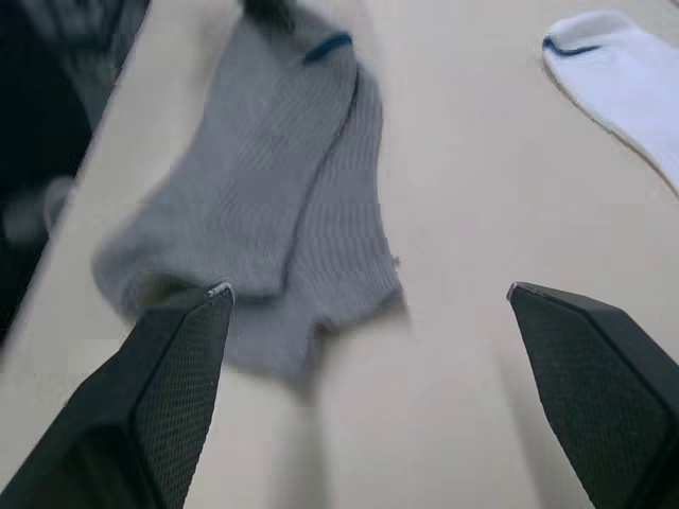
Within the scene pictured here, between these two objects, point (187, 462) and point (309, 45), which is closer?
point (187, 462)

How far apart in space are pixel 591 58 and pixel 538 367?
0.240m

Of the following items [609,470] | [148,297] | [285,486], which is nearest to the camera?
[609,470]

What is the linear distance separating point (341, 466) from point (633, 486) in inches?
3.43

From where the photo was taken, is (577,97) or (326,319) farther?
(577,97)

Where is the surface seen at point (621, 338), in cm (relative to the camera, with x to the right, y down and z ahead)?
(4.6, 1.4, 6.7)

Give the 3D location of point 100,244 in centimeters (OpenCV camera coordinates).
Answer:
(-10.4, -0.4, 17.7)

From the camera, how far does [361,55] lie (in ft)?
0.824

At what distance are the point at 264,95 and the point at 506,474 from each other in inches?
8.26

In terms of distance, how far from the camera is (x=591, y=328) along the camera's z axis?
7.1 cm

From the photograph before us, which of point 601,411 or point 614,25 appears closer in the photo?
point 601,411

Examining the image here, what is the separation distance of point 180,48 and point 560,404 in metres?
0.289

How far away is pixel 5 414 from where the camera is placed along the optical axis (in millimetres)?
141

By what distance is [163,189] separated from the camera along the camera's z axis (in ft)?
0.635

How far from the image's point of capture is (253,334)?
152mm

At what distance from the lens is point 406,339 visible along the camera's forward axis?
0.152 m

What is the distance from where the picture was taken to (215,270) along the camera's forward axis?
0.537 ft

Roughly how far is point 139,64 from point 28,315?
0.175m

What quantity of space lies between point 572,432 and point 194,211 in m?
0.160

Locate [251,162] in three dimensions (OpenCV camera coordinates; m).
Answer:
(-0.043, -0.043, 0.199)

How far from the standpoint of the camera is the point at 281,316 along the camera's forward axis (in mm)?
154

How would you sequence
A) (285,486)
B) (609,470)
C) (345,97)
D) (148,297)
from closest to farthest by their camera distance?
(609,470) < (285,486) < (148,297) < (345,97)

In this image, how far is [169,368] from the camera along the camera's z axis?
0.212 ft
